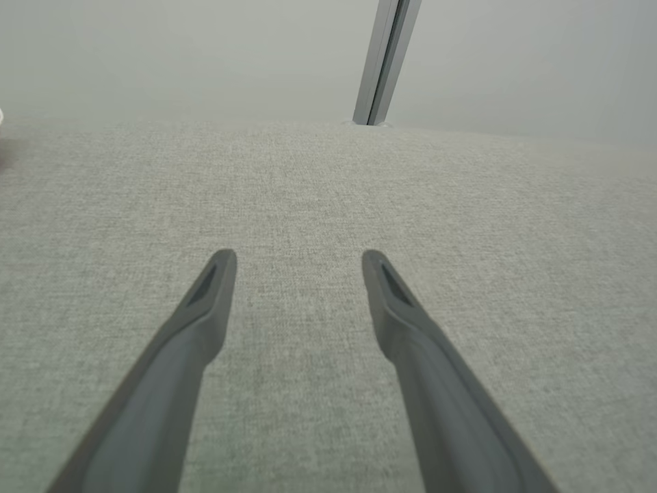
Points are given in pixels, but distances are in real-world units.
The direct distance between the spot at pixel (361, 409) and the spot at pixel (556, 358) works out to 9 centimeters.
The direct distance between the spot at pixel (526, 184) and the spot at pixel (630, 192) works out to 10 centimeters.
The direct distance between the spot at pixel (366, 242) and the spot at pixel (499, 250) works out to 7 centimeters.
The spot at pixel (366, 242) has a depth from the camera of 17 centimeters.
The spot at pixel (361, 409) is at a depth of 11 centimeters.
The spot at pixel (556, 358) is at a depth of 14 centimeters.
